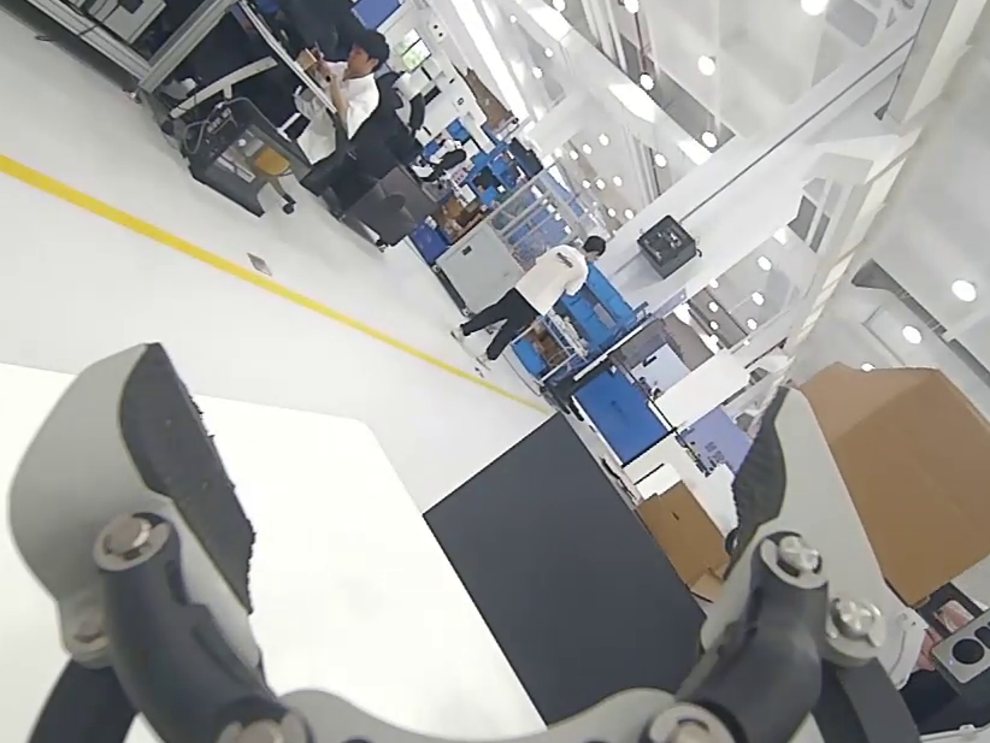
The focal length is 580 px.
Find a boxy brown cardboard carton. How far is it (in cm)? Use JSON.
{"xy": [937, 489], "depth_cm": 25.6}
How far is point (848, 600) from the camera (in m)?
0.080
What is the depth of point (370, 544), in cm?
77.3
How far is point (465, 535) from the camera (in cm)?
146.4
